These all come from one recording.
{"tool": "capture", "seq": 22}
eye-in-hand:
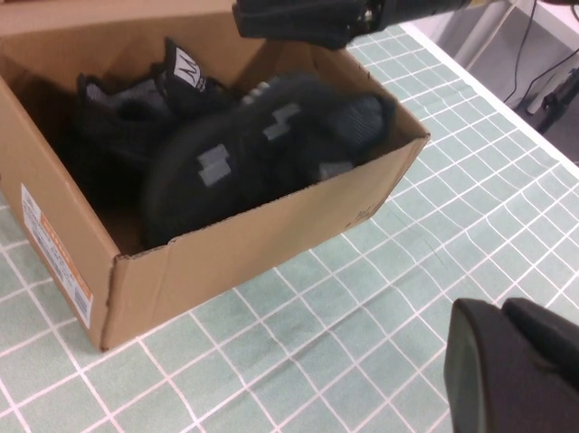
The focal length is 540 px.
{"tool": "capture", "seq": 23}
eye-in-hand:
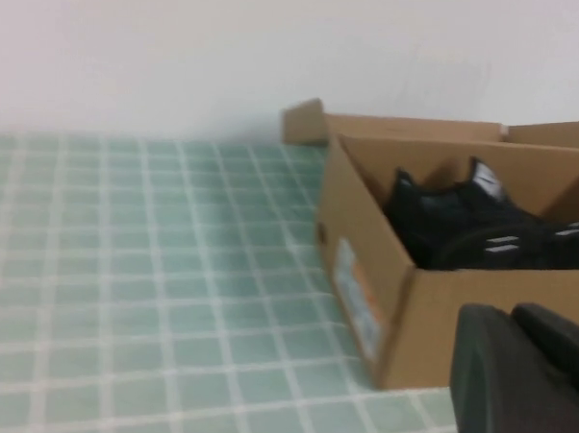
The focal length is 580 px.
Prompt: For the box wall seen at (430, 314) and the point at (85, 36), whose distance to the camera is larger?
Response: the point at (85, 36)

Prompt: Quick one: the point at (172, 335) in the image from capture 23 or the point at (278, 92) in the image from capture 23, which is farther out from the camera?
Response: the point at (278, 92) in the image from capture 23

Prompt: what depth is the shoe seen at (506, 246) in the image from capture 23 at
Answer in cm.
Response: 50.0 centimeters

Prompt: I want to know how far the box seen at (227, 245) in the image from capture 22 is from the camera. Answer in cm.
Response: 38.8 centimeters

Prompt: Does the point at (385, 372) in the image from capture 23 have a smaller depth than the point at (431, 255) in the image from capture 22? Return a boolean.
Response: true

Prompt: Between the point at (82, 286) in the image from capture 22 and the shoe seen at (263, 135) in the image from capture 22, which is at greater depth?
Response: the shoe seen at (263, 135) in the image from capture 22

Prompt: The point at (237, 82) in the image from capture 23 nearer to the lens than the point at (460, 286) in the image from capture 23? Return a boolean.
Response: false

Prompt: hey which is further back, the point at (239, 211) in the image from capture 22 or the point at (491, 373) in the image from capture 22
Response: the point at (239, 211) in the image from capture 22

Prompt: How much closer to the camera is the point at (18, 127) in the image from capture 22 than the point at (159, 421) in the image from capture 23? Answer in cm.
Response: 5.9 centimeters

